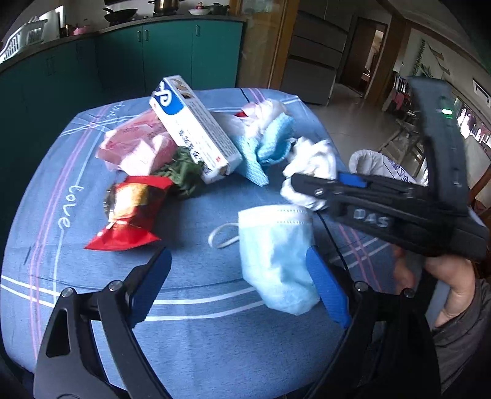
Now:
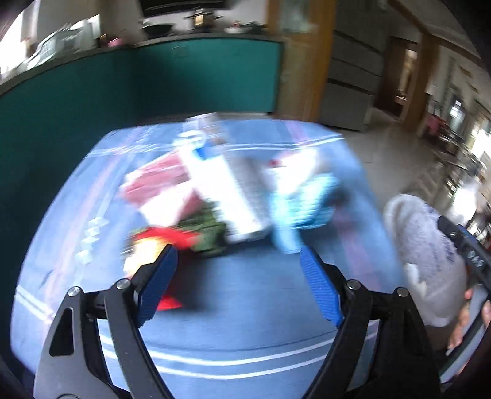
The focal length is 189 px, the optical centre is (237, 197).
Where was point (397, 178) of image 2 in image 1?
[363, 148]
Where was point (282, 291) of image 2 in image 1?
hidden
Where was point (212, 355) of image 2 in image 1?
[199, 293]
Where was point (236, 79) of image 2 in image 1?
[198, 59]
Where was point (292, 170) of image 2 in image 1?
[254, 119]
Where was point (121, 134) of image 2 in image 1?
[90, 113]
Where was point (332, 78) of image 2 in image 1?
[295, 55]
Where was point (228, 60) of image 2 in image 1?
[191, 41]
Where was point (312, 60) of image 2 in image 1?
[275, 38]
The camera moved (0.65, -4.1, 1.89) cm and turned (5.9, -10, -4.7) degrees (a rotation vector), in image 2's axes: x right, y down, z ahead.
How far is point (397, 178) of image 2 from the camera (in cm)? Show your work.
In image 1: (363, 148)
Lens distortion: too large to triangulate
Estimated depth ≈ 120.3 cm
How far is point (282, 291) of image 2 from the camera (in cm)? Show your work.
In image 1: hidden, so can't triangulate
Estimated depth ≈ 16.0 cm
